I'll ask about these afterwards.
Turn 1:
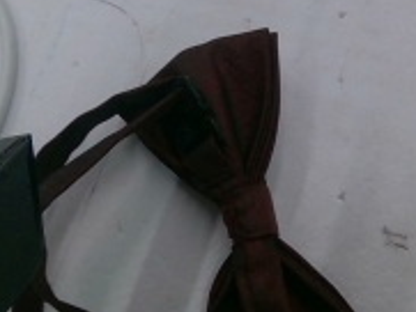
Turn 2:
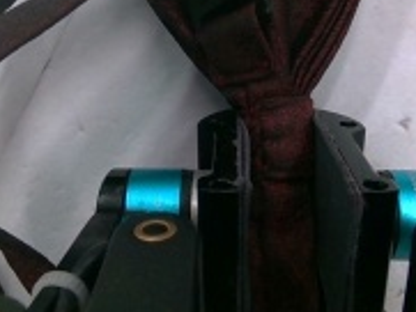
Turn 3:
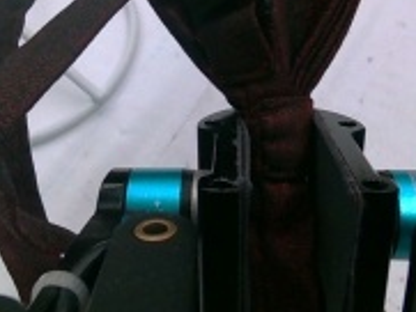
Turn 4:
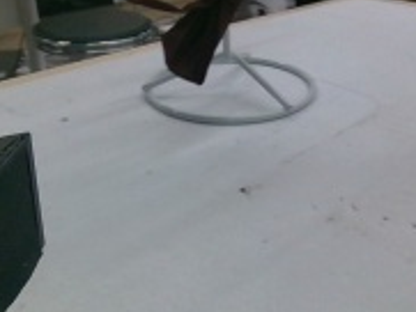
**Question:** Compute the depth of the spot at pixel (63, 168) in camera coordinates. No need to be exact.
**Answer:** 30 cm

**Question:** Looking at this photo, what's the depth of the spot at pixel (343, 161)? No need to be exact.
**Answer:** 30 cm

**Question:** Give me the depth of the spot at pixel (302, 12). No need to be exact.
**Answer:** 63 cm

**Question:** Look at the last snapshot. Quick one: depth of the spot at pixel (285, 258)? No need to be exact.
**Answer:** 23 cm

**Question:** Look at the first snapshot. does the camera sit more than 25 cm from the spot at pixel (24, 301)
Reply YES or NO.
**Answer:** NO

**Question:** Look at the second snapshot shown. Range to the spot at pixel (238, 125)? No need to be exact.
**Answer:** 9 cm

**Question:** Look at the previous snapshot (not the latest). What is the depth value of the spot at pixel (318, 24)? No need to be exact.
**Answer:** 9 cm

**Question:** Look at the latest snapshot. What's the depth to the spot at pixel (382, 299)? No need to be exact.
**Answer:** 20 cm

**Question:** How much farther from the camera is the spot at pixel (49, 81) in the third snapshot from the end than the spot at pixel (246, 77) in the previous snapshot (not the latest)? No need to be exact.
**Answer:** 3 cm

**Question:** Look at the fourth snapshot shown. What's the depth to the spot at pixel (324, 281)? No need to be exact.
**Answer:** 21 cm

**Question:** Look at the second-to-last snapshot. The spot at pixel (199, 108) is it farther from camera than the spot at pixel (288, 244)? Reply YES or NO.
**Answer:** YES

